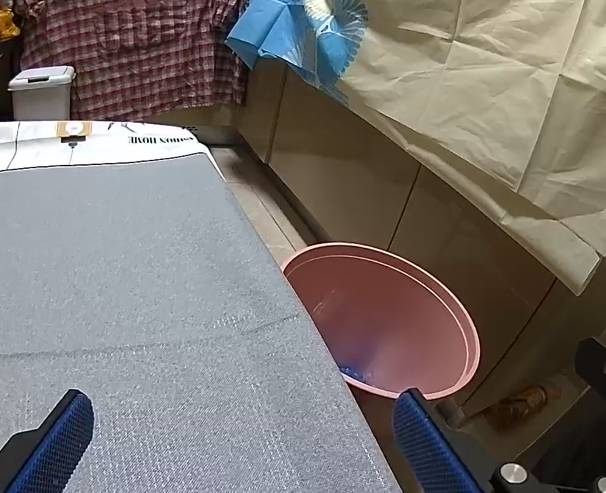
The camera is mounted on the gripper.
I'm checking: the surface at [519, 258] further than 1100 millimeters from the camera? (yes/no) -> no
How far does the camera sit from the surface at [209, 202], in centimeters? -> 42.9 centimeters, roughly.
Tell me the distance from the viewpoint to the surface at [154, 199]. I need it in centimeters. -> 42.3 centimeters or so.
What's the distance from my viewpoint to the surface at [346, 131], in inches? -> 31.9 inches, roughly.
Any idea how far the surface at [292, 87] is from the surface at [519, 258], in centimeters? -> Close to 76.9 centimeters.
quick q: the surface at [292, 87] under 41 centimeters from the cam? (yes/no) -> no
